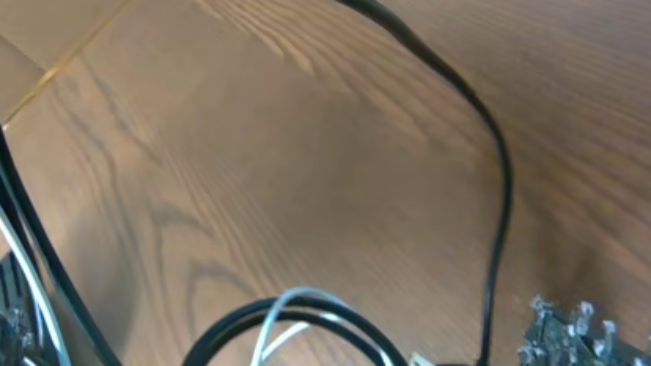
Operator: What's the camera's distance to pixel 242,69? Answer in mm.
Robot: 589 millimeters
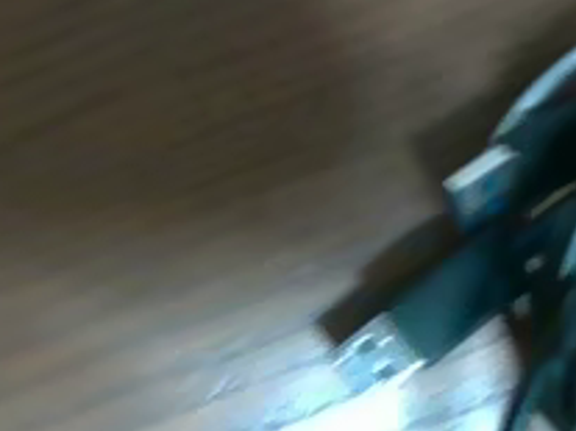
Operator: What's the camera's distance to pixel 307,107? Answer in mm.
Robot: 169 millimeters
